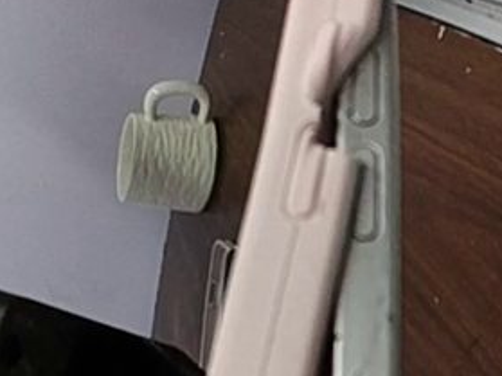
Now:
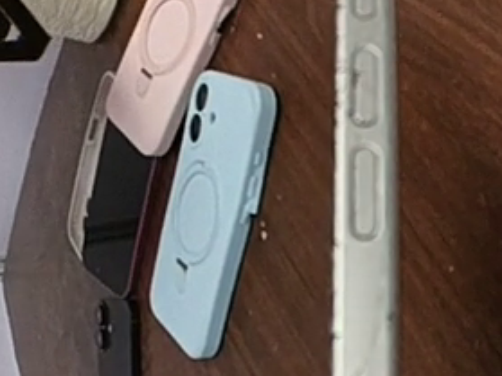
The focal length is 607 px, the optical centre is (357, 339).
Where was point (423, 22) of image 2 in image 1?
[477, 182]
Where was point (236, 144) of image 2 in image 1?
hidden
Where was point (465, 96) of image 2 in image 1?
out of view
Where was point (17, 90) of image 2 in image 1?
[134, 257]
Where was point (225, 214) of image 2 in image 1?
hidden
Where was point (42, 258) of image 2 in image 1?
out of view
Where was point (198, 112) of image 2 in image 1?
hidden
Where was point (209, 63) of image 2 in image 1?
hidden
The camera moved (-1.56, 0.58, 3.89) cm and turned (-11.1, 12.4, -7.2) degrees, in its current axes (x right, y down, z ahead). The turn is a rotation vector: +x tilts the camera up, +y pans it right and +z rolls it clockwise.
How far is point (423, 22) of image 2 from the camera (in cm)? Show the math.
Match in image 1: (477, 182)
Lens distortion: too large to triangulate
Estimated depth ≈ 21.1 cm
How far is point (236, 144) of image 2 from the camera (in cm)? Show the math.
Match in image 1: hidden, so can't triangulate
Estimated depth ≈ 28.3 cm
